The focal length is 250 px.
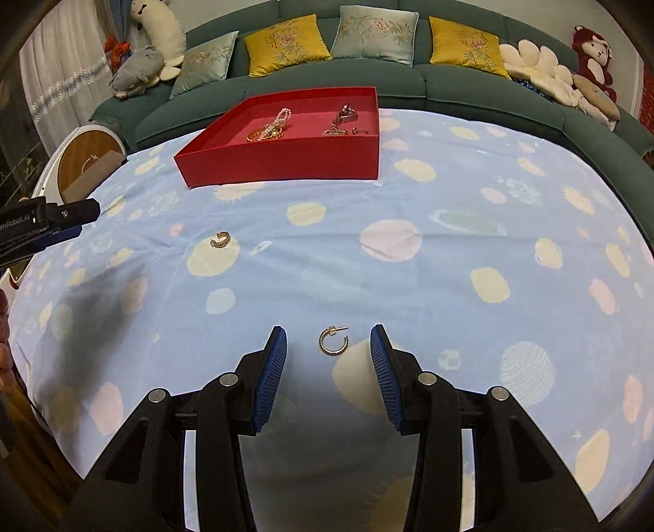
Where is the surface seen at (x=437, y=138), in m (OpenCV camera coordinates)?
(0.156, -0.181, 0.301)

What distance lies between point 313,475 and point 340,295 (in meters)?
0.114

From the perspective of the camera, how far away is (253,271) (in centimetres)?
18.6

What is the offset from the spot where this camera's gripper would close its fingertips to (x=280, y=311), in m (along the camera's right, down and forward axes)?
(-0.032, -0.006, 0.034)

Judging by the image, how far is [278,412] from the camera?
4.80 inches

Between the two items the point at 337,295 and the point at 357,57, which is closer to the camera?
the point at 337,295

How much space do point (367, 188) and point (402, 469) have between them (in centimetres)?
22.8

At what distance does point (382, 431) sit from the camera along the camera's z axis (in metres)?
0.110

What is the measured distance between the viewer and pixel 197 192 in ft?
0.898

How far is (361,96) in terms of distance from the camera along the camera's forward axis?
0.362 m

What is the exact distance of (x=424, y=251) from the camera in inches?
7.10

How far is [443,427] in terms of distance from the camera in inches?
2.07

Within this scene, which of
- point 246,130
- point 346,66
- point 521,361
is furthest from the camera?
point 346,66

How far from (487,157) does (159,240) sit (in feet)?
1.366

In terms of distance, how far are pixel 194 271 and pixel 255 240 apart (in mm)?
60

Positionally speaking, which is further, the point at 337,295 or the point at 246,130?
the point at 246,130

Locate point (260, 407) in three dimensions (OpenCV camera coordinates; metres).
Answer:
(-0.022, 0.047, 0.072)

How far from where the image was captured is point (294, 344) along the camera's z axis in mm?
148

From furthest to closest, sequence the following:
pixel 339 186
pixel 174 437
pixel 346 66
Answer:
pixel 346 66 > pixel 339 186 > pixel 174 437

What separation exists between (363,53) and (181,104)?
91.6cm

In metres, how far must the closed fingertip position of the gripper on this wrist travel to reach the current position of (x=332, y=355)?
0.020

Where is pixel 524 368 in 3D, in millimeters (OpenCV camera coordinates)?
(126, 66, 114)

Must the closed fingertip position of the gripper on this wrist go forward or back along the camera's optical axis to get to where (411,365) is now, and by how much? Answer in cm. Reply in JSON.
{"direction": "back", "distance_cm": 4.5}

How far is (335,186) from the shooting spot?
240mm

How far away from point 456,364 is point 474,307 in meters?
0.043

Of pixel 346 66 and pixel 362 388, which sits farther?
pixel 346 66

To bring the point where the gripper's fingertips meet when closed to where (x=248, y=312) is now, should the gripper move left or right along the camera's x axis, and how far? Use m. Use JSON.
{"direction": "left", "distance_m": 0.055}
